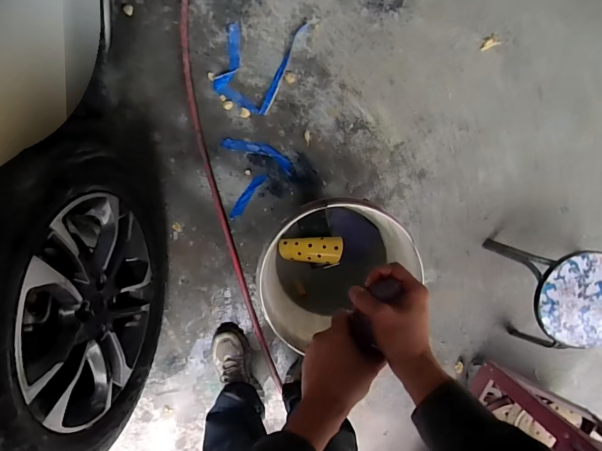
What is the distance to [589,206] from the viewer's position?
1.056 meters

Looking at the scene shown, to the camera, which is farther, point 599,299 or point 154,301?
point 154,301

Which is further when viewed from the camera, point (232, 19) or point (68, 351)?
point (232, 19)

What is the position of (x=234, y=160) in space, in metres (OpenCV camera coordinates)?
(-0.171, -0.165, 0.985)

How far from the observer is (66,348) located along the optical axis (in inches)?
23.99

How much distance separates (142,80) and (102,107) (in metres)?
0.321

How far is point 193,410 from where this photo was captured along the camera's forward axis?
1.042 metres

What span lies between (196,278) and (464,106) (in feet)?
2.761

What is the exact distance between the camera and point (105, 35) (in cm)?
70.2

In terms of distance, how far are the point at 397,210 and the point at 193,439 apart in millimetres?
877

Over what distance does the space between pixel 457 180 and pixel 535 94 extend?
0.282 meters

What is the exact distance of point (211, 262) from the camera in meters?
1.011

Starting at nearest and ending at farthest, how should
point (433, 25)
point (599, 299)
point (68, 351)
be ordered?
point (68, 351), point (599, 299), point (433, 25)

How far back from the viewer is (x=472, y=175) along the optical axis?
0.980 meters

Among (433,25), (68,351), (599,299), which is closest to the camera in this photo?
(68,351)

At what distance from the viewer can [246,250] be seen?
3.342 feet

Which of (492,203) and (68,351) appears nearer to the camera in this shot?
(68,351)

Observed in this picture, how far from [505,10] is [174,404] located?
4.472 feet

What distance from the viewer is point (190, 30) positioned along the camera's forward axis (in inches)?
37.46

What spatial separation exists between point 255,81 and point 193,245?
453 millimetres

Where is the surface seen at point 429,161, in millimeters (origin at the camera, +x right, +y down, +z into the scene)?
(337, -164, 975)

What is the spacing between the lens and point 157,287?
3.198ft

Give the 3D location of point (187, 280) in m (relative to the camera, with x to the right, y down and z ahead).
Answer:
(-0.311, 0.154, 1.018)
